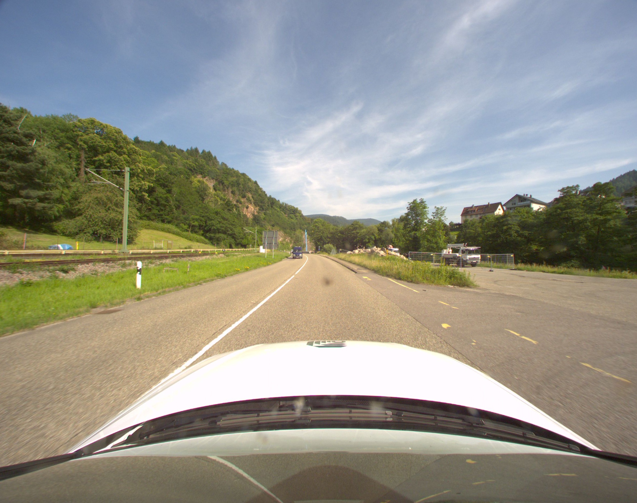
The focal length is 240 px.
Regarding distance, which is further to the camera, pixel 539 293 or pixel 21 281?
pixel 539 293

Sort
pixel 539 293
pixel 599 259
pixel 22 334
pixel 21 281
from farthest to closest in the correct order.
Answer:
pixel 599 259 > pixel 539 293 > pixel 21 281 > pixel 22 334

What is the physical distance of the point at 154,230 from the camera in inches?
2791

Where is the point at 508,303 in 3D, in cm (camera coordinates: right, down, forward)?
(604, 172, 776)

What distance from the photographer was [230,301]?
752cm

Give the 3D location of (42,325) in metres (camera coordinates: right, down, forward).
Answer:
(-6.13, 1.62, 5.21)

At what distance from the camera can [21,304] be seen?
19.2 feet

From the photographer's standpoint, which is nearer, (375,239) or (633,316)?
(633,316)

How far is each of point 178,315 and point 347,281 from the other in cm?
760

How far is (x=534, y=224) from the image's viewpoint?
72904 millimetres

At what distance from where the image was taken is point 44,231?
3911cm

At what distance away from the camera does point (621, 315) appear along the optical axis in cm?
671

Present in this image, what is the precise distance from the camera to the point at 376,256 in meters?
26.1

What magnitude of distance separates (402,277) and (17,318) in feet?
43.7

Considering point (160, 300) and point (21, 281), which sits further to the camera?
point (21, 281)

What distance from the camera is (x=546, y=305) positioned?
7.77m

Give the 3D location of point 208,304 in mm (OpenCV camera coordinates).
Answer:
(-3491, 1648, 7250)

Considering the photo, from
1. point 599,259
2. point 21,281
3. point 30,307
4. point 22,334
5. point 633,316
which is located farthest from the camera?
point 599,259

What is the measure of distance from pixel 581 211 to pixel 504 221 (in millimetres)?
21125

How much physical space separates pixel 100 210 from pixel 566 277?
64.1 m

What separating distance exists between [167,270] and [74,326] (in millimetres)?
10113

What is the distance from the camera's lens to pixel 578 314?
6.57m

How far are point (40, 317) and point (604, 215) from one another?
94316 mm
